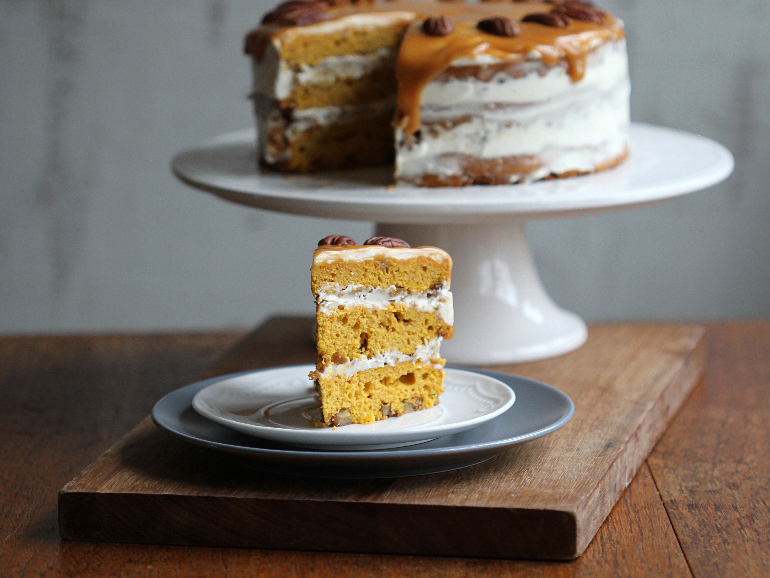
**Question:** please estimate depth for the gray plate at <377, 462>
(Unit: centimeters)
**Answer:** It's about 70.9 cm away.

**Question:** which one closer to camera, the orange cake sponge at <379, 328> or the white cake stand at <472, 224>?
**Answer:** The orange cake sponge is in front.

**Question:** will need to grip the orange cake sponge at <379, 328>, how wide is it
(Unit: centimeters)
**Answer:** Roughly 6.6 cm.

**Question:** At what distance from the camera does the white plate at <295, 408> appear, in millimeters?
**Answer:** 782 mm, roughly.

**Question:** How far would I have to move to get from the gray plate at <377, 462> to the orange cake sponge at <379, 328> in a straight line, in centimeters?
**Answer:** ~8.1 cm

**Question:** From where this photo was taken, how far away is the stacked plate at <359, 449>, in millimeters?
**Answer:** Somewhere near 729 mm.

